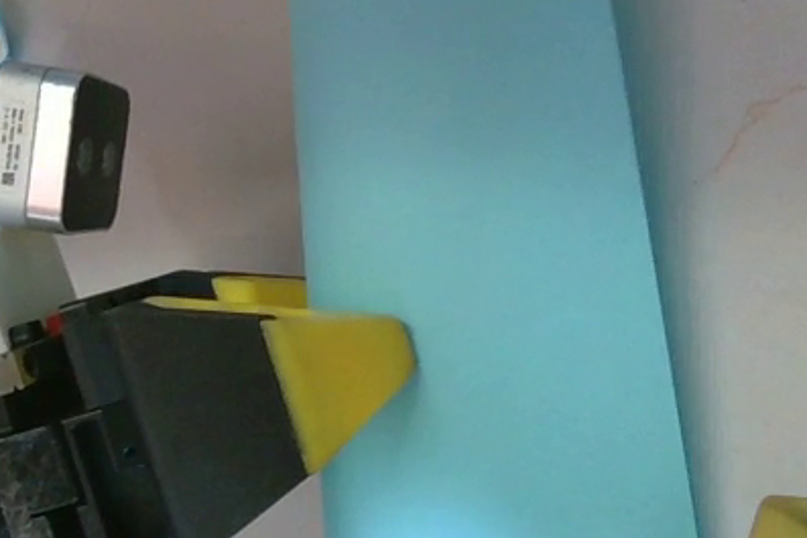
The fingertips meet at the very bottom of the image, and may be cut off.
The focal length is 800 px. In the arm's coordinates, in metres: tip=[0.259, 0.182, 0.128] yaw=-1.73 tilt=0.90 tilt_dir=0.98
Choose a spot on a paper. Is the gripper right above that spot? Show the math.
Paper: at (511, 514)
Spot straight below the gripper: (771, 357)
Offset right in the picture ≈ -0.048 m
Offset up in the picture ≈ -0.045 m
Picture right, in the arm's axes = (cos(yaw), sin(yaw)) = (cos(-1.73), sin(-1.73)) = (-0.159, -0.987)
Picture up, in the arm's axes = (-sin(yaw), cos(yaw)) = (0.987, -0.159)
Move = offset right × picture right + offset up × picture up = -0.048 × (-0.159, -0.987) + (-0.045) × (0.987, -0.159) = (-0.037, 0.055) m
Target = tip + move = (0.259, 0.182) + (-0.037, 0.055) = (0.222, 0.237) m
Length of the move = √((-0.037)² + 0.055²) = 0.066 m
Lined up (within 0.02 m)? 0.066 ≥ 0.02, so no
